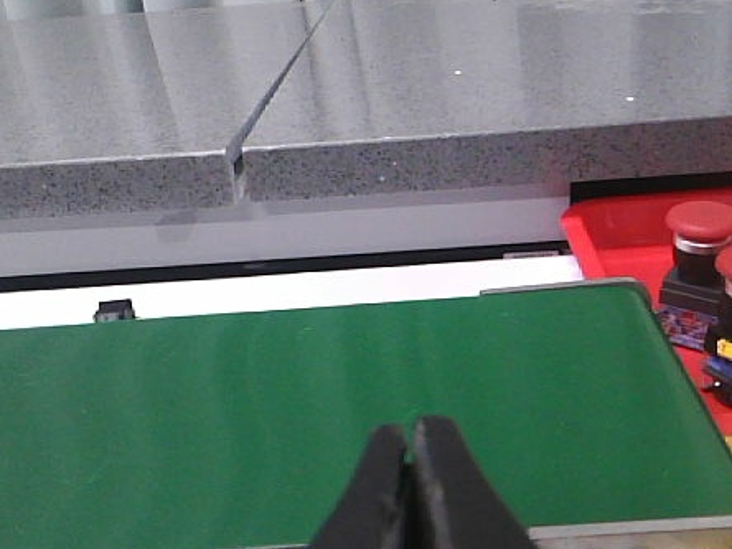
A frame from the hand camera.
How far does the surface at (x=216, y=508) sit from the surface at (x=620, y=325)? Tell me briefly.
About 0.183 metres, straight-line.
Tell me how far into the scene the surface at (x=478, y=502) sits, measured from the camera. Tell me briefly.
0.088 metres.
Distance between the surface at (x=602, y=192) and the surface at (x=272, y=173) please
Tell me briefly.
Best guess: 0.221 metres.
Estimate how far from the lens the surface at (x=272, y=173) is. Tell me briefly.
Close to 0.533 metres.
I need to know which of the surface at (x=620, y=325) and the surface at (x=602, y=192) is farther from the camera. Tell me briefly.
The surface at (x=602, y=192), by depth.
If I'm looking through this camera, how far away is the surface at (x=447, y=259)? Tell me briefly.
Estimated at 0.575 metres.
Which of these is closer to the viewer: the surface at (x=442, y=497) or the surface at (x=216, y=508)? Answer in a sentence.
The surface at (x=442, y=497) is closer to the camera.
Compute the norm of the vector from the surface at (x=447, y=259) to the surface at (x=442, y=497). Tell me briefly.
Approximately 0.489 metres.
